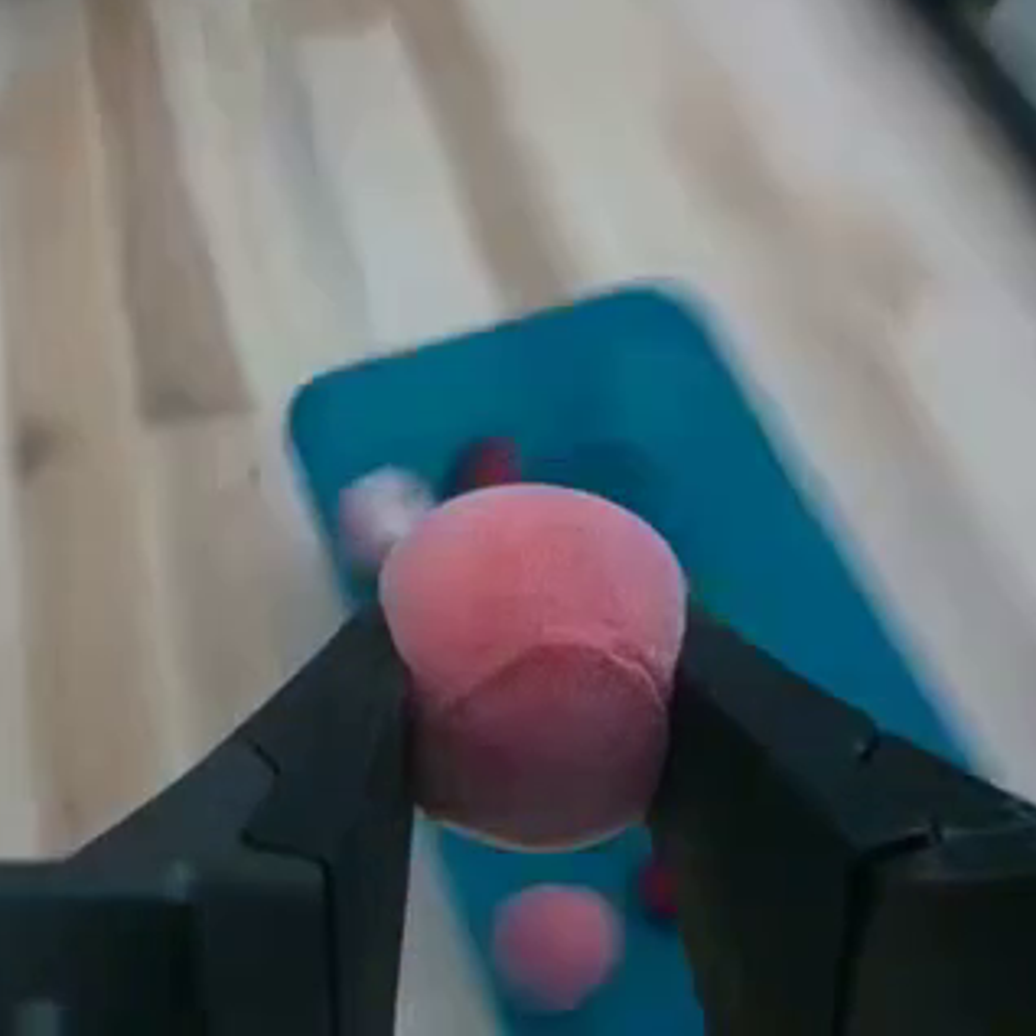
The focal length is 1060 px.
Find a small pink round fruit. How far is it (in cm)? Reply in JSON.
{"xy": [558, 923], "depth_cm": 26.0}
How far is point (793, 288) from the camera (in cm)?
40.4
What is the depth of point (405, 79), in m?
0.454
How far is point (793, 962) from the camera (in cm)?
7.3
